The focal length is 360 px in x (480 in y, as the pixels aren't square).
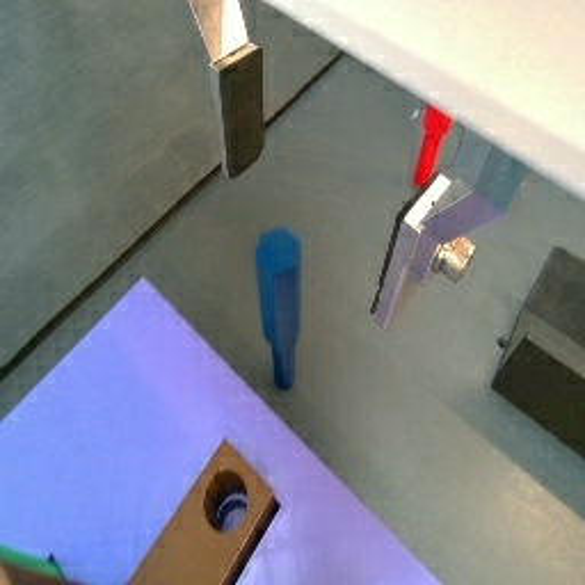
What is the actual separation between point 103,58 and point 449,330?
31.7 cm

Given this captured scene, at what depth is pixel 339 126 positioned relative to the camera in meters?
0.38

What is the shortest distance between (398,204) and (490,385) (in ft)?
0.46

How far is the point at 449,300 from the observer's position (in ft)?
0.91

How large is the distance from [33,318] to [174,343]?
0.451 feet

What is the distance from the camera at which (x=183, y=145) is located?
0.33 m

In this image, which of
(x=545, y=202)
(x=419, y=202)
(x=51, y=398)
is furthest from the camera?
(x=545, y=202)

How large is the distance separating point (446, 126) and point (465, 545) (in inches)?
9.11

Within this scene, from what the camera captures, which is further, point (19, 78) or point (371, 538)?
point (19, 78)

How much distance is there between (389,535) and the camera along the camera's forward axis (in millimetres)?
154

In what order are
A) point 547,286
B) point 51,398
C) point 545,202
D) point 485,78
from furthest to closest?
point 545,202
point 547,286
point 51,398
point 485,78

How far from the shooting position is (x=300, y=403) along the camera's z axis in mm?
241

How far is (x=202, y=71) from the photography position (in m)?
0.34

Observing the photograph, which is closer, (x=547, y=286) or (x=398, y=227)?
(x=398, y=227)

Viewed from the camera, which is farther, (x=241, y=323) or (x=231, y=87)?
(x=241, y=323)

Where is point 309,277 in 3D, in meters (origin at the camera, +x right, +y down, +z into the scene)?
(0.019, -0.011, 0.290)

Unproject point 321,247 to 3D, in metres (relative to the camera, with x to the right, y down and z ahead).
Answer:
(0.030, -0.030, 0.304)

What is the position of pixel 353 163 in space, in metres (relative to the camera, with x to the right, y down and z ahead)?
(0.067, -0.098, 0.355)

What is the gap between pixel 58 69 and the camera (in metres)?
0.27

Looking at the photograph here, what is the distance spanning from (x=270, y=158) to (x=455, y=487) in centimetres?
26.9

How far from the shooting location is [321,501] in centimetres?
16.1

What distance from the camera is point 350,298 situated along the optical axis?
0.916ft
